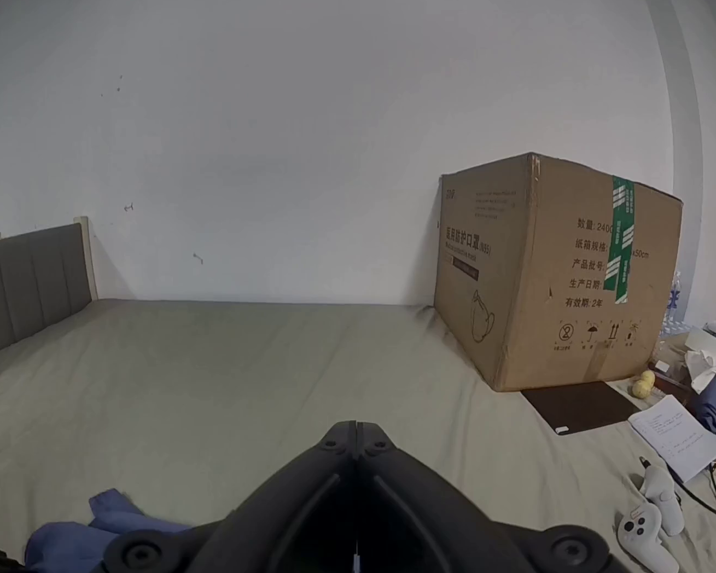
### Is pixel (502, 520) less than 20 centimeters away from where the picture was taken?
no

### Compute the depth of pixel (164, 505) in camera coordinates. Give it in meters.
Close to 0.290 meters.

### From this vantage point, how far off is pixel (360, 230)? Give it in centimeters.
It's roughly 112.8 centimeters from the lens.

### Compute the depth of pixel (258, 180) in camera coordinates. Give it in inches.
About 41.8 inches from the camera.

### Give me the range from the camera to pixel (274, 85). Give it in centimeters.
Around 96.9 centimeters.

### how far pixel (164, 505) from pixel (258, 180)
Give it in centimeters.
~103.2 centimeters

